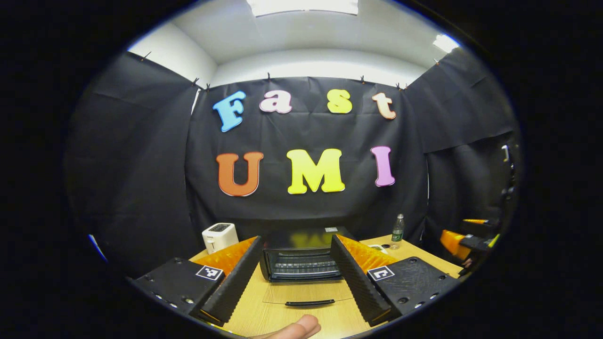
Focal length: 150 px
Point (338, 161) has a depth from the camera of 88.2 cm.
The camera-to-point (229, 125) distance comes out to 90.9 cm.
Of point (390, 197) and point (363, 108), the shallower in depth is point (390, 197).
